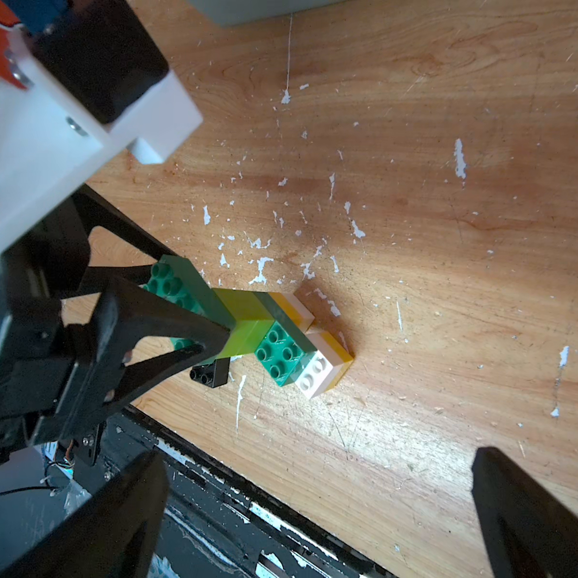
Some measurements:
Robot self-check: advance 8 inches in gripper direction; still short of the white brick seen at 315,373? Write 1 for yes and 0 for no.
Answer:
0
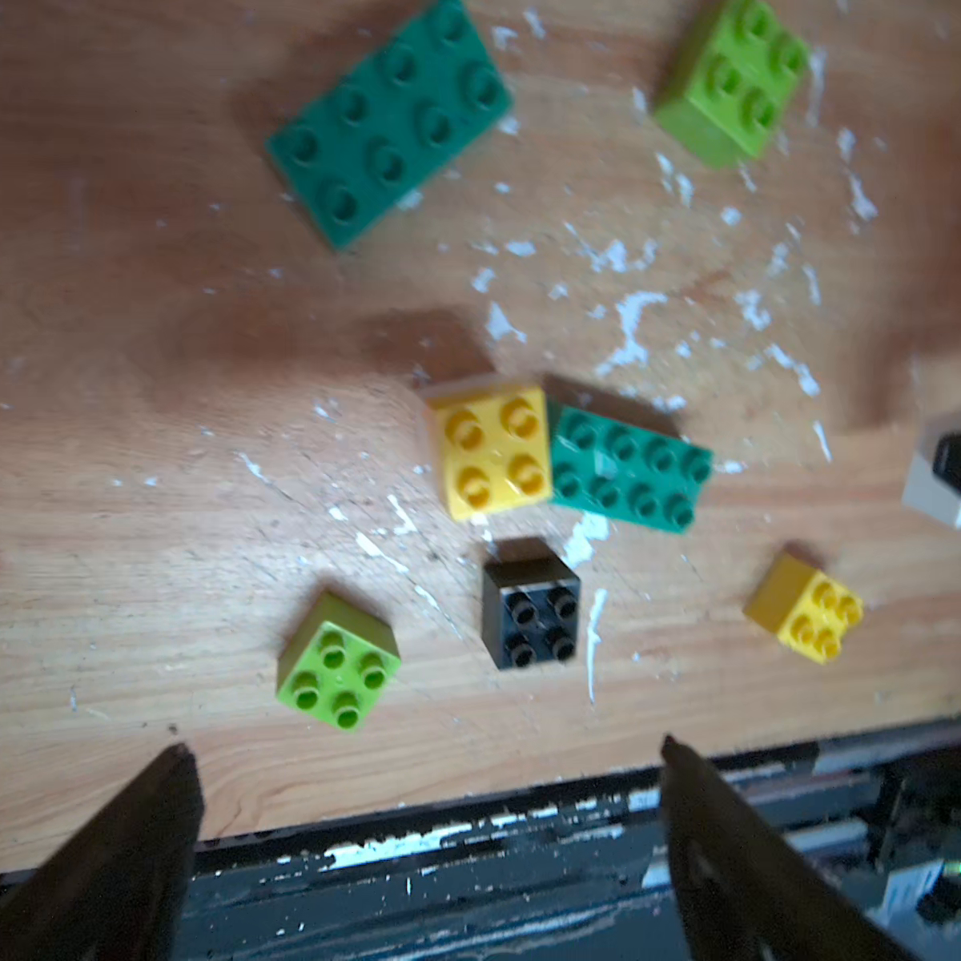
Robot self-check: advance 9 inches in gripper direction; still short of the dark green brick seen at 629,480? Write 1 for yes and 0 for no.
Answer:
0
